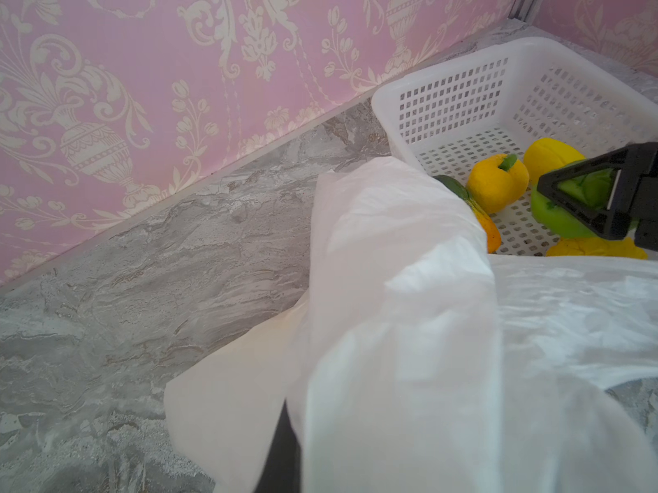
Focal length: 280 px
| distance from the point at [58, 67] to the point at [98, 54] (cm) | 4.6 |
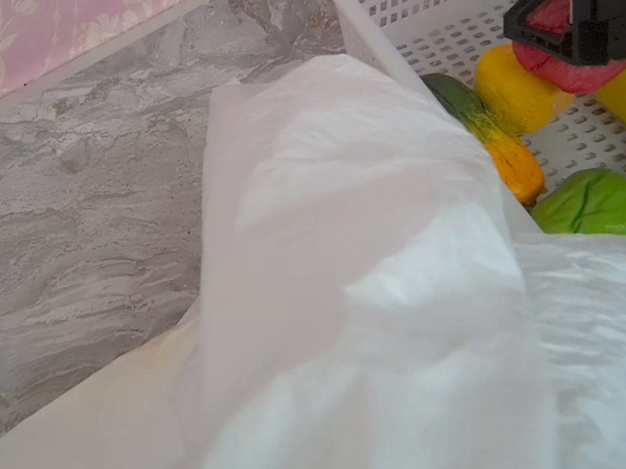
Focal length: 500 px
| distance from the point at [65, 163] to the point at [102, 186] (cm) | 4.6 |
